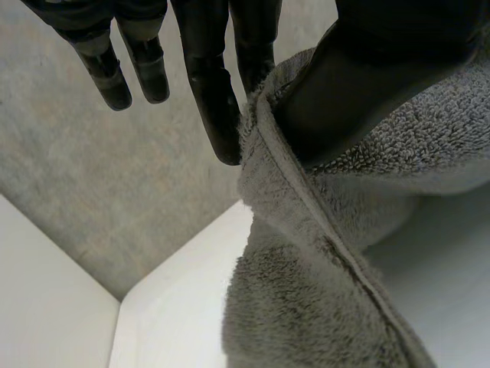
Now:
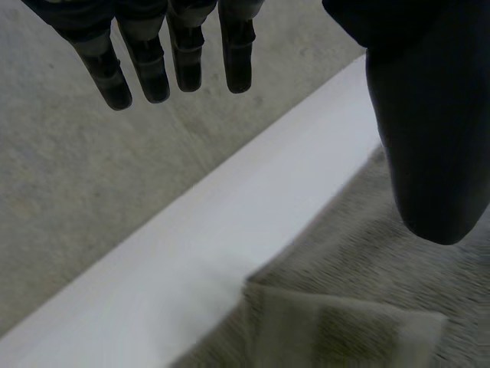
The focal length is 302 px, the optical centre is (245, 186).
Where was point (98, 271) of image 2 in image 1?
[212, 230]
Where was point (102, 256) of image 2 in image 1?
[213, 219]
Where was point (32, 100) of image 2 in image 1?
[163, 104]
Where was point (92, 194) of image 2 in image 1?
[205, 172]
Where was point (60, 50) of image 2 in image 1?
[180, 62]
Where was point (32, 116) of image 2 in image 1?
[164, 116]
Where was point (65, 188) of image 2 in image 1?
[187, 168]
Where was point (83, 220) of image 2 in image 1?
[200, 192]
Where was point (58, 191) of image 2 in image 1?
[183, 171]
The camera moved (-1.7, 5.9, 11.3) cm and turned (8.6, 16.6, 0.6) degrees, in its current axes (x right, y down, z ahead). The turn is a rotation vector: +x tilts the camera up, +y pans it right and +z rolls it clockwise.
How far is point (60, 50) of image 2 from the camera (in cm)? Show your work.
Match in image 1: (180, 62)
Lens distortion: small
With the camera's turn undone = (180, 62) rotated by (-8.6, -16.6, -0.6) degrees = (84, 103)
Parallax in y = 103 − 50 = 53 px
Pixels from centre = 103 − 186 = -83 px
Depth = (focal length × move down − pixels from centre × move ahead) / parallax = (302 × 5.9 − (-83) × 11.3) / 53 = (1781.8 − (-937.9)) / 53 = 2719.7 / 53 = 51.3 cm
